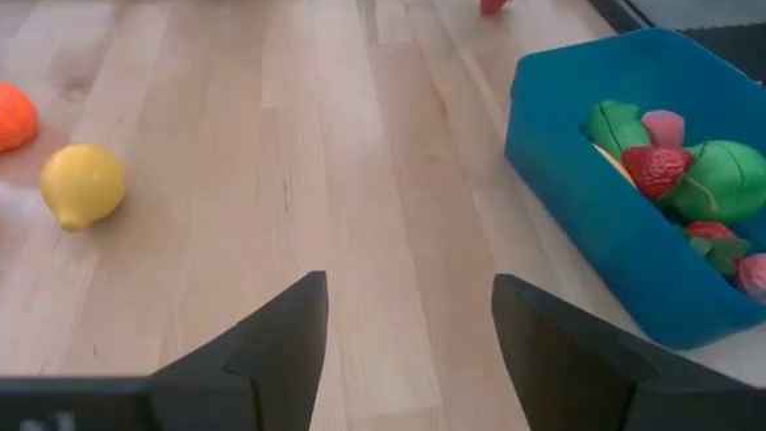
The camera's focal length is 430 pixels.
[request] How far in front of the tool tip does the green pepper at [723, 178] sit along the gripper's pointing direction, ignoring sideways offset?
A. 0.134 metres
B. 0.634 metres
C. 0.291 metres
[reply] A
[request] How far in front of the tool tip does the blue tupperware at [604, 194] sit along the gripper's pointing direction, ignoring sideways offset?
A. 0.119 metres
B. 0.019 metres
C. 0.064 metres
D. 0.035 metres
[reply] A
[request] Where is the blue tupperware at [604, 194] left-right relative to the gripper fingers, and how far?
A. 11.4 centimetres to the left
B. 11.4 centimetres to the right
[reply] B
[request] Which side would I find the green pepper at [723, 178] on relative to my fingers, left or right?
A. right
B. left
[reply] A
